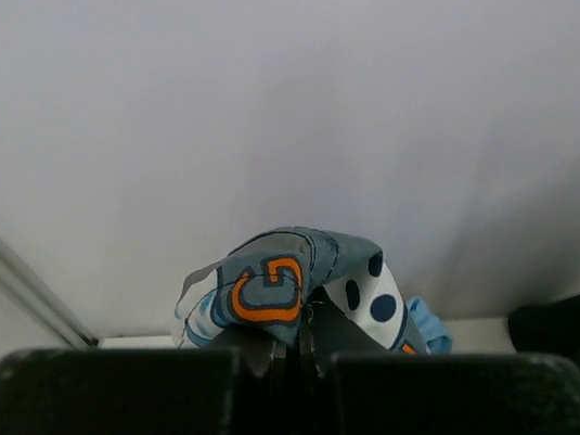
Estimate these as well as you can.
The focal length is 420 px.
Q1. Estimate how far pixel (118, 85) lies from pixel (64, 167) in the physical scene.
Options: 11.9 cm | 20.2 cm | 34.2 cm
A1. 11.9 cm

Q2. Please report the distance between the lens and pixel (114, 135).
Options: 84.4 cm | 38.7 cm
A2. 38.7 cm

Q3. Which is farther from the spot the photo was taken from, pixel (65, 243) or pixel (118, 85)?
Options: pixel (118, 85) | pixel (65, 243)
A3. pixel (65, 243)

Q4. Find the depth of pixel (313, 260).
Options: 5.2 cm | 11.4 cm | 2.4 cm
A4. 11.4 cm

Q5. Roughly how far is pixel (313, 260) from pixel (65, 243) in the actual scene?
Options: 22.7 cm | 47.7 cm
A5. 47.7 cm

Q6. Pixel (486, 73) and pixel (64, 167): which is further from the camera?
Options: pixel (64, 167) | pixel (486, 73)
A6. pixel (64, 167)

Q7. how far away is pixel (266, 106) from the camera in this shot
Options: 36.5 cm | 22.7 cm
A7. 36.5 cm

